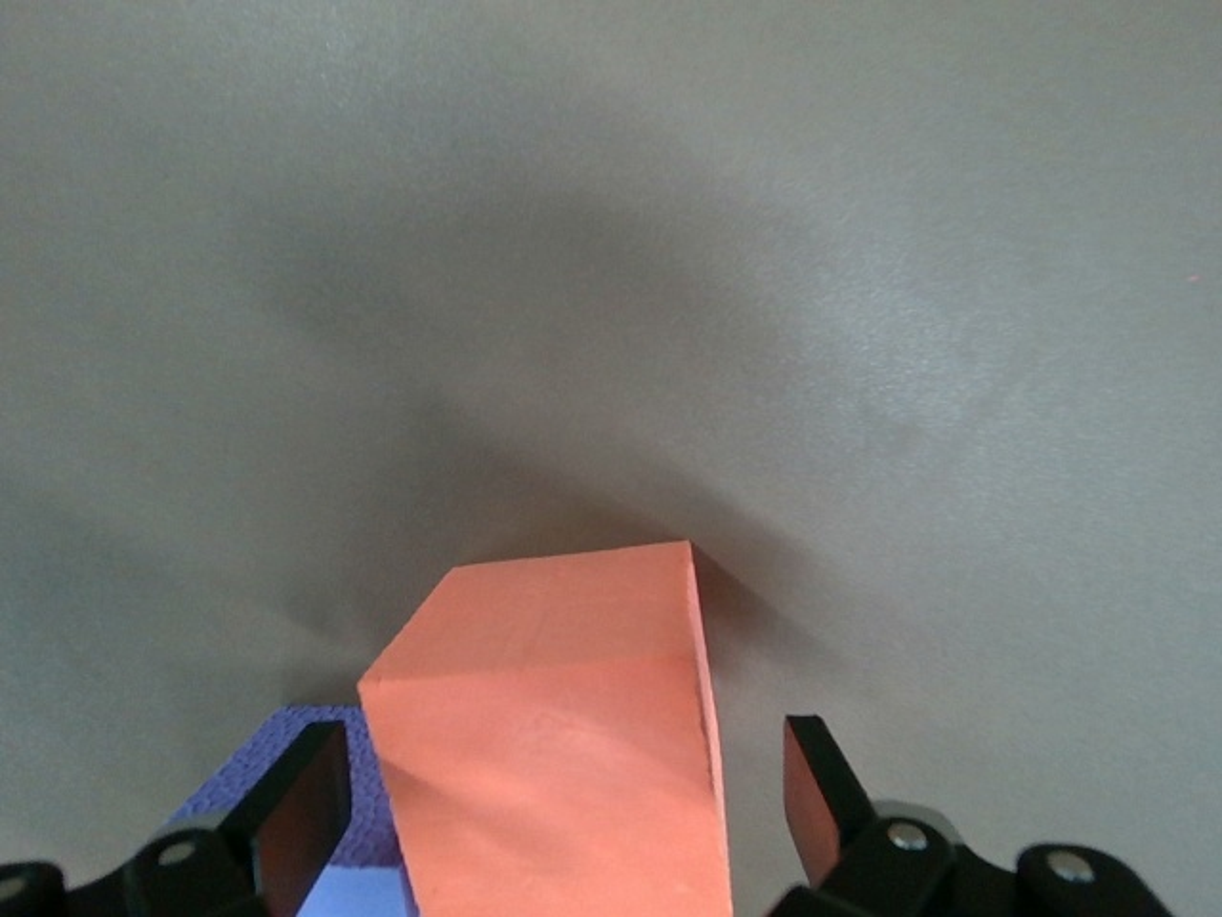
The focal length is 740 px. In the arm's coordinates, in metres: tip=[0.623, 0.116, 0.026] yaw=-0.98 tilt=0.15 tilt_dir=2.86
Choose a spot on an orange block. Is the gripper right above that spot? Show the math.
Orange block: at (537, 705)
Spot straight below the gripper: (567, 730)
Offset right in the picture ~ 0.000 m
Offset up in the picture ~ 0.021 m
Picture right, in the arm's axes = (cos(yaw), sin(yaw)) = (cos(-0.98), sin(-0.98)) = (0.557, -0.830)
Picture up, in the arm's axes = (-sin(yaw), cos(yaw)) = (0.830, 0.557)
Move = offset right * picture right + offset up * picture up = 0.000 * (0.557, -0.830) + 0.021 * (0.830, 0.557) = (0.017, 0.012) m
Goal = tip + move = (0.623, 0.116) + (0.017, 0.012) = (0.640, 0.128) m
Distance to move = sqrt(0.017**2 + 0.012**2) = 0.021 m
Lined up (within 0.02 m)? 0.021 >= 0.02, so no
